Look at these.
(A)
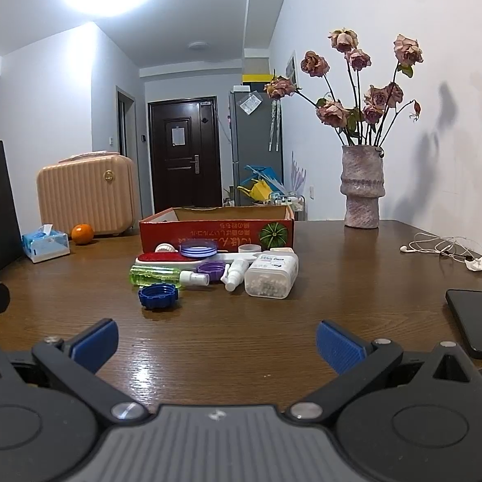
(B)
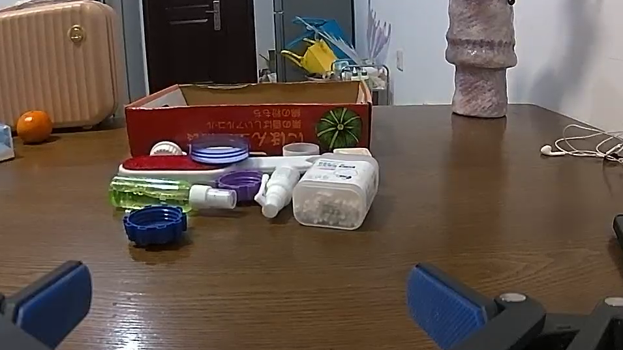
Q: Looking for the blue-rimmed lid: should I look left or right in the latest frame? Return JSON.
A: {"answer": "left"}
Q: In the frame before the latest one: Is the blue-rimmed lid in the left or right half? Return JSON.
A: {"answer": "left"}
